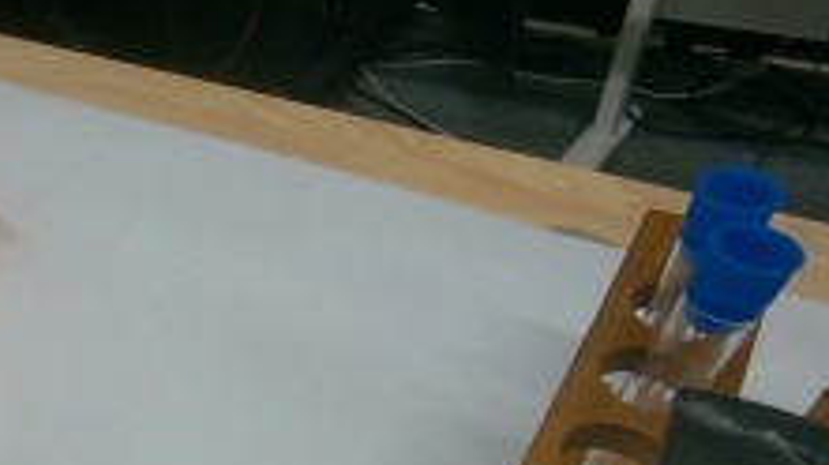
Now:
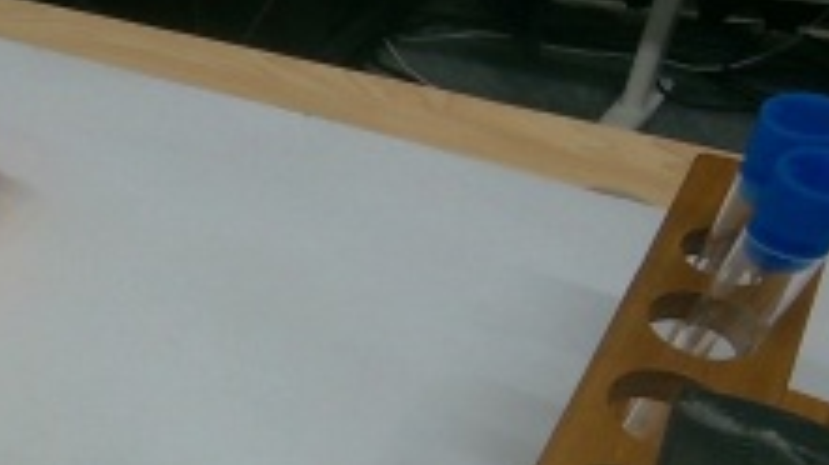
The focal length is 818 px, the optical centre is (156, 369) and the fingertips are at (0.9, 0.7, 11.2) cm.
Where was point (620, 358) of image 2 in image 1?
[573, 411]
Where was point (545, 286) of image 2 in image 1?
[511, 328]
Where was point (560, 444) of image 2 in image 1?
out of view
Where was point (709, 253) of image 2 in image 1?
[657, 306]
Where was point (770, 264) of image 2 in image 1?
[705, 327]
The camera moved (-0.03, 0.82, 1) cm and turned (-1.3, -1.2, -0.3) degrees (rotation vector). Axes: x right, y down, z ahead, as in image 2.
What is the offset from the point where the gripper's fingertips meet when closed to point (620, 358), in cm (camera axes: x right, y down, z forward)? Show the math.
Same point in image 1: (573, 411)
Lens distortion: small
Corrected for the turn = (573, 411) rotated by (1.3, 1.2, 0.3) degrees = (594, 395)
Shift in y = 395 - 358 = 37 px
Pixels from centre = 395 - 369 = 26 px
Depth = (focal length × move down - pixels from centre × move ahead) / shift = (818 × 0.82 - 26 × 1) / 37 = (670.76 - 26) / 37 = 644.76 / 37 = 17.4 cm
Right of the camera = (x - centre x) × depth / focal length = (620 - 156) × 17.4 / 818 = 9.9 cm
Down from the camera = (y - centre y) × depth / focal length = (358 - 369) × 17.4 / 818 = -0.2 cm
Offset = (right, down, depth) - fingertips = (9.9, -0.2, 17.4) - (0.9, 0.7, 11.2) = (9.0, -0.9, 6.2) cm
If I closed now, would that point be between the fingertips? no
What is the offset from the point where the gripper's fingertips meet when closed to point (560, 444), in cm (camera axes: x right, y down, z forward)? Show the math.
Same point in image 1: out of view, so can't triangulate
Depth ≈ 15.8 cm
Right of the camera = (x - centre x) × depth / focal length = (560 - 156) × 15.8 / 818 = 7.8 cm
Down from the camera = (y - centre y) × depth / focal length = (444 - 369) × 15.8 / 818 = 1.4 cm
Offset = (right, down, depth) - fingertips = (7.8, 1.4, 15.8) - (0.9, 0.7, 11.2) = (6.9, 0.7, 4.6) cm
If I closed now, would that point be between the fingertips? no
